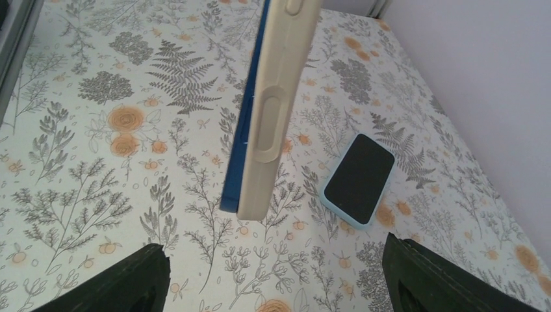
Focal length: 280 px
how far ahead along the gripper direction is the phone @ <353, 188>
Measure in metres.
Around 0.255 metres forward.
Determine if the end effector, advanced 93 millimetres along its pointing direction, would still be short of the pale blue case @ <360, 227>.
Yes
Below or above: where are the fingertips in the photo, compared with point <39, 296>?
The fingertips appear above point <39, 296> in the photo.
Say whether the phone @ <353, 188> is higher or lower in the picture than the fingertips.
In the picture, the phone @ <353, 188> appears higher than the fingertips.
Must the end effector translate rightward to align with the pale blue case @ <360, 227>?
Yes
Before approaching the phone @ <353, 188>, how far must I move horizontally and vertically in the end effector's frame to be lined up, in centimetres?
To line the gripper up with the phone @ <353, 188> in its own frame, it should move 9.4 centimetres to the right and 12.7 centimetres down.
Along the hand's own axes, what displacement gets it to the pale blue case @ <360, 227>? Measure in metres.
You'd move 0.099 metres to the right, 0.159 metres down and 0.214 metres forward.
